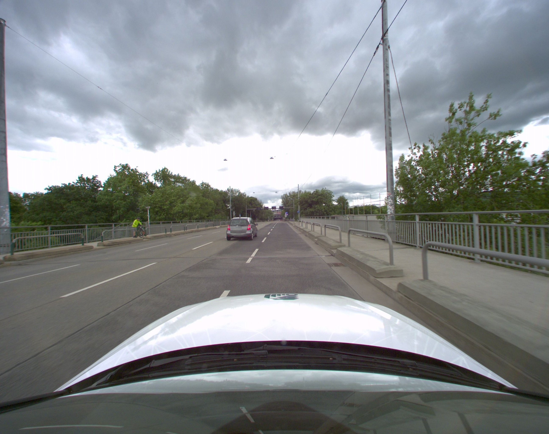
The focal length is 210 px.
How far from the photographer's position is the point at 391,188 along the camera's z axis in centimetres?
1213

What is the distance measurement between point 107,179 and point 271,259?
54857 millimetres

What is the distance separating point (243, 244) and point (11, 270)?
8.59m

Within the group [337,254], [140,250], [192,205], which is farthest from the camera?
[192,205]

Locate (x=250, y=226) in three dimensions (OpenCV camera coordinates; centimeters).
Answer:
(-185, 66, 1341)

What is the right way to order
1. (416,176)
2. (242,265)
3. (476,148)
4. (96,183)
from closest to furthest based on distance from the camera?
(242,265) → (476,148) → (416,176) → (96,183)

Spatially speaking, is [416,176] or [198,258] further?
[416,176]

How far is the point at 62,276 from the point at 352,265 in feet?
27.2

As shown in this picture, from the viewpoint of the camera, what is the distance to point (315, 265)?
6487 millimetres

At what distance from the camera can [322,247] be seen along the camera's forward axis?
32.5 feet

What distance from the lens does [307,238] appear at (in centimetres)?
1421

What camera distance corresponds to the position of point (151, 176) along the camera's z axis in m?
51.3

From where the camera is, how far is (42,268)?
717 cm

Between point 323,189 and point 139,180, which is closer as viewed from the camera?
point 139,180

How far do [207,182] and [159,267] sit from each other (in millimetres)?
63815

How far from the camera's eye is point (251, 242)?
12651mm

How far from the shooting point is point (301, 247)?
1010 centimetres

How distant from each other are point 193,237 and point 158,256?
10.0 m

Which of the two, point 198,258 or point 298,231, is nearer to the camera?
point 198,258

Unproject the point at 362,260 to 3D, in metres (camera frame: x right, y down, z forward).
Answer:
(2.20, 1.17, 5.39)

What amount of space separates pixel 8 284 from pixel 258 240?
1023cm

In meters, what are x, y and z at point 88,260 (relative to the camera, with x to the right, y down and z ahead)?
(-7.81, 1.84, 8.47)

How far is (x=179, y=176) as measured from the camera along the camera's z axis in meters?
56.2
